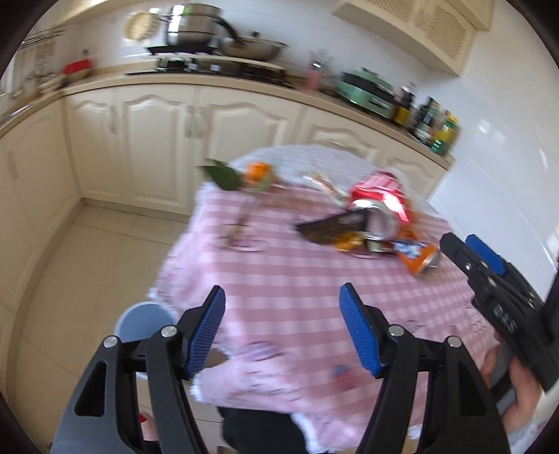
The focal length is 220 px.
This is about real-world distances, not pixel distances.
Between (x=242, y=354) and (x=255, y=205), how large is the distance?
18.0 centimetres

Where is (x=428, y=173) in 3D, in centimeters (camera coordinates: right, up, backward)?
(75.0, 30.6, -88.0)

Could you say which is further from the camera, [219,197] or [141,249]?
[141,249]

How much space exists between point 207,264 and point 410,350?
184 millimetres

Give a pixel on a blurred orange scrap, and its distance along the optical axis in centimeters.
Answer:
[259,172], 27.8 centimeters

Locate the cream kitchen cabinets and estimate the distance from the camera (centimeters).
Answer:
(157, 139), 74.6 centimeters

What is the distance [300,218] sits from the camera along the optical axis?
11.05 inches

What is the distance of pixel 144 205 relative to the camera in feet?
3.28

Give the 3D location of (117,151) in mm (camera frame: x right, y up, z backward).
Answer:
(-779, 391, -750)

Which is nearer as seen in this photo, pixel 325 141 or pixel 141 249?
pixel 325 141

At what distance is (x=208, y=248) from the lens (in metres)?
0.21

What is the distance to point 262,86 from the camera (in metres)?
0.63

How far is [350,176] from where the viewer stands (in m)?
0.42

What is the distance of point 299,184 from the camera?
33.7 cm

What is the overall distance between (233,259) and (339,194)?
0.740 ft

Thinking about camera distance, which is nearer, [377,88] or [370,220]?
[370,220]

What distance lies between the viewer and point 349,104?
32.52 inches

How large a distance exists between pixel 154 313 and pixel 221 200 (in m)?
0.55

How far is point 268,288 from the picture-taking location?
0.640ft
